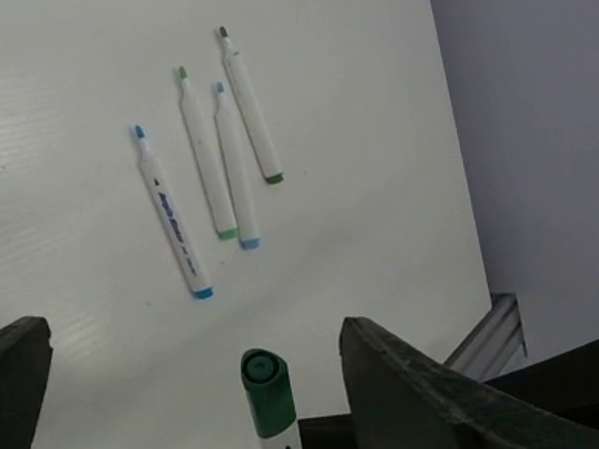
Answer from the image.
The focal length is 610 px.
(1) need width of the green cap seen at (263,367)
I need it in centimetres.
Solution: Around 1.2 cm
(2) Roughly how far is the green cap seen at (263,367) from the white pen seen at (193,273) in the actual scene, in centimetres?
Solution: Around 21.4 cm
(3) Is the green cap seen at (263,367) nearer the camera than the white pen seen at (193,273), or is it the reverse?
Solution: The green cap
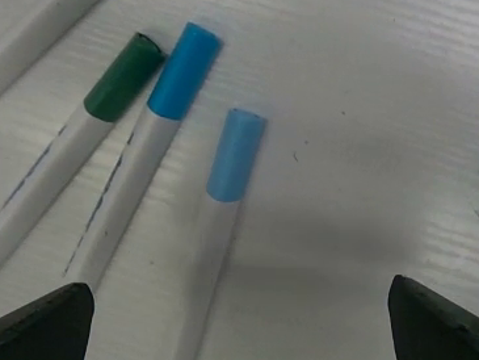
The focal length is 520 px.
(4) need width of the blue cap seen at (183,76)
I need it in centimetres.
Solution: Around 1.3 cm
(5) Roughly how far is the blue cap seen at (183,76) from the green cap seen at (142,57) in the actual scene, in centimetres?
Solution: Around 1.5 cm
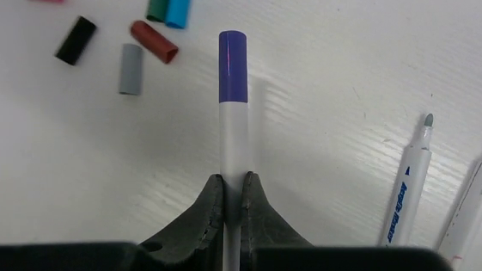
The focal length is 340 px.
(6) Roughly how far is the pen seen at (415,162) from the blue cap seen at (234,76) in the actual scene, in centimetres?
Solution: Around 11.5 cm
